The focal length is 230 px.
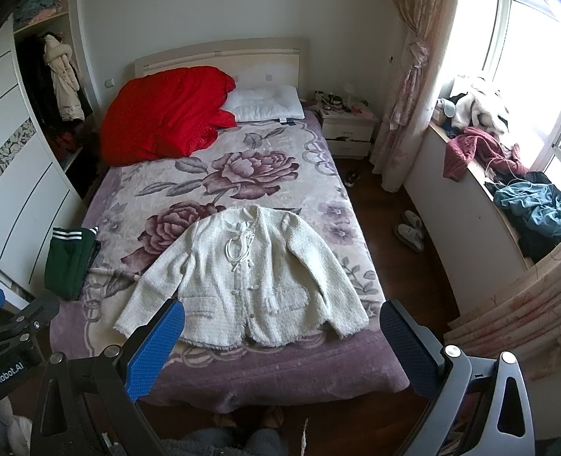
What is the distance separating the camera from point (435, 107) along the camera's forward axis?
116.6 centimetres

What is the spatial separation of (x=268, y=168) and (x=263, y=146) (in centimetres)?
20.9

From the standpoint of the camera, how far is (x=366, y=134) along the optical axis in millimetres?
1725

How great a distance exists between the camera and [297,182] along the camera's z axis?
1106 millimetres

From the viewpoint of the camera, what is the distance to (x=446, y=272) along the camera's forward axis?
1.217 m

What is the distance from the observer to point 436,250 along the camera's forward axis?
4.332 feet

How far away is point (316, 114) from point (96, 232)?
1634 millimetres

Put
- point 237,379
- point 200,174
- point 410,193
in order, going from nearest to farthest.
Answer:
point 237,379
point 200,174
point 410,193

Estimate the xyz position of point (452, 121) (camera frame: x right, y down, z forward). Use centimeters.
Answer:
(114.7, -73.0, 112.6)

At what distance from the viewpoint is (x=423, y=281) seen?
4.090 feet

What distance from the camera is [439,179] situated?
1.239m

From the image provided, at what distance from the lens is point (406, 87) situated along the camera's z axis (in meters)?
1.108

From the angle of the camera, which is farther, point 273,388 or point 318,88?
point 318,88

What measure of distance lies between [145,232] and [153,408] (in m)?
0.866

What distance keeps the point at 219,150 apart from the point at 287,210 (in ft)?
1.953

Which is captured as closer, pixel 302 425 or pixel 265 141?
pixel 302 425

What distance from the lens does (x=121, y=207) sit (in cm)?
97.7

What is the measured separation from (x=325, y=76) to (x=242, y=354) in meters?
1.972

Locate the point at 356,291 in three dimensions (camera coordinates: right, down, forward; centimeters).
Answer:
(25.7, 21.5, 74.1)

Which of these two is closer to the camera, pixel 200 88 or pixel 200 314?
pixel 200 314

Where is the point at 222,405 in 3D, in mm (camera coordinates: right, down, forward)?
(-189, 571, 573)

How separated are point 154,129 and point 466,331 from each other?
6.744 feet

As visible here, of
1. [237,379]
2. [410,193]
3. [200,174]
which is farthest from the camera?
[410,193]
